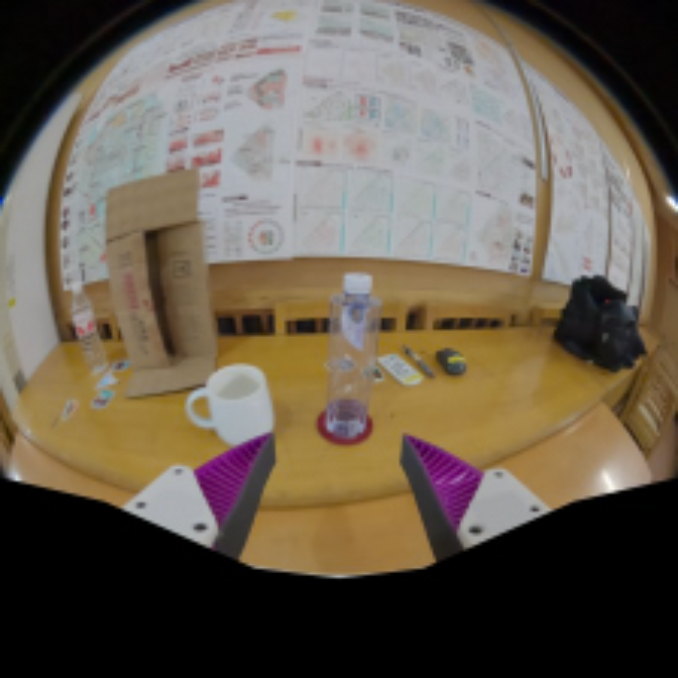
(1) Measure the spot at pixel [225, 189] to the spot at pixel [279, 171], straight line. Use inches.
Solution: 5
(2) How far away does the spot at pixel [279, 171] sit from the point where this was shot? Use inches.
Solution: 21
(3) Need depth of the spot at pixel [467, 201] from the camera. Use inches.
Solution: 24
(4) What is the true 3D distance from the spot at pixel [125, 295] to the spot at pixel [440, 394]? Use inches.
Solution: 26
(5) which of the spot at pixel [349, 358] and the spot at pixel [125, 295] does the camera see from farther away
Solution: spot at pixel [125, 295]
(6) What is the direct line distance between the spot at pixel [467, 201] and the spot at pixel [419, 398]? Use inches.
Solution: 22
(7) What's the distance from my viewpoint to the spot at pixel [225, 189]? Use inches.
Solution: 20
